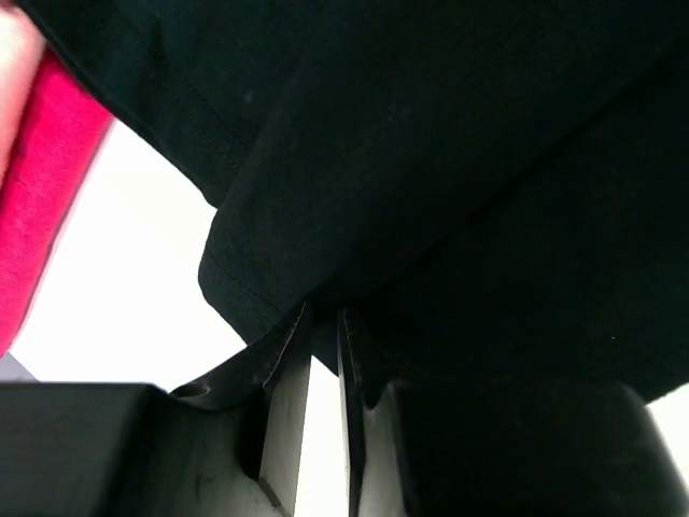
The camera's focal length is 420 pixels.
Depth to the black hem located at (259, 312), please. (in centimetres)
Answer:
Somewhere near 16.3 centimetres.
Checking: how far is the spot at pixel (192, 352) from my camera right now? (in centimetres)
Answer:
Its depth is about 20.0 centimetres.
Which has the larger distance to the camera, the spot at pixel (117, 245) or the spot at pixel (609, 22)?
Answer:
The more distant is the spot at pixel (117, 245).
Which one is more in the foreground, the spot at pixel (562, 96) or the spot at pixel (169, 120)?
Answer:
The spot at pixel (562, 96) sits closer.
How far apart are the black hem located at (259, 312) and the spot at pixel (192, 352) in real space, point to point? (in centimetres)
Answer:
Around 5.9 centimetres.
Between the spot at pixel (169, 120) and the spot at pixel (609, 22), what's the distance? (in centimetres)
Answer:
12.5 centimetres or so.
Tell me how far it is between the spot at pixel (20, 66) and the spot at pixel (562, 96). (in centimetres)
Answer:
Somewhere around 15.6 centimetres.
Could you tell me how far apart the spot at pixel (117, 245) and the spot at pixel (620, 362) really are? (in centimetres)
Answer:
They're about 19.6 centimetres apart.
